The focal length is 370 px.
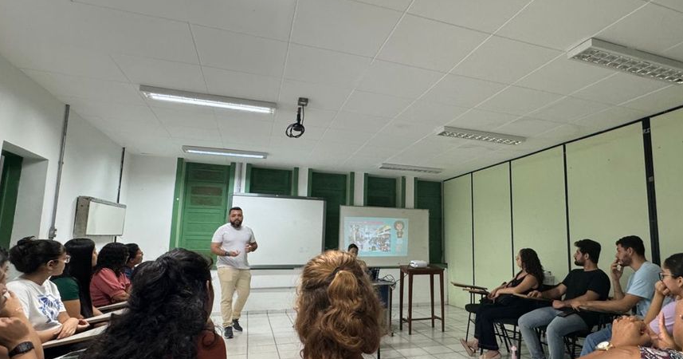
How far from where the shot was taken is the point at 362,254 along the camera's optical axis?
720cm

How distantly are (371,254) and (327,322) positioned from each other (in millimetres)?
6401

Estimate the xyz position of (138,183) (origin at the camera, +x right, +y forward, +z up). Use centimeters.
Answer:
(-335, 690, -8)

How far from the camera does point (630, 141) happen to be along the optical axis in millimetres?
3783

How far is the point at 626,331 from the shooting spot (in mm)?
1197

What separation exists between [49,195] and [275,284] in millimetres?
3618

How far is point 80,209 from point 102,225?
2.34 ft

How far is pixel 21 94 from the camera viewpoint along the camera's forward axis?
355cm

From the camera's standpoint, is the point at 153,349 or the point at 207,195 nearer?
the point at 153,349

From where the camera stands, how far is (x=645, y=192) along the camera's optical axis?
3576mm

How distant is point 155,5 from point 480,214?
5828 mm

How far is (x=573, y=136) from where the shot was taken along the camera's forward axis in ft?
14.5

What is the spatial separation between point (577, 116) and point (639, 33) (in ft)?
5.47

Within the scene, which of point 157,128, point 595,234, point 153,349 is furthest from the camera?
point 157,128

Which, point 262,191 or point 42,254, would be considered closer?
point 42,254

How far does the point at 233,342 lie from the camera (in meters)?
4.67

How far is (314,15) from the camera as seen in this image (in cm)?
240

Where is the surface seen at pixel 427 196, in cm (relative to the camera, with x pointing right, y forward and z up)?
(196, 802, -38)

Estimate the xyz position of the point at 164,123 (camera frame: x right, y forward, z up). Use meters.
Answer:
(-2.07, 4.89, 0.67)

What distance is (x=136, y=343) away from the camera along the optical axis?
1.11m

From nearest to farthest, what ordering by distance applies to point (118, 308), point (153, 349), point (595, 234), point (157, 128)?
point (153, 349), point (118, 308), point (595, 234), point (157, 128)

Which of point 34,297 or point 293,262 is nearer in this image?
point 34,297

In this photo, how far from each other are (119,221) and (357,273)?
20.0ft
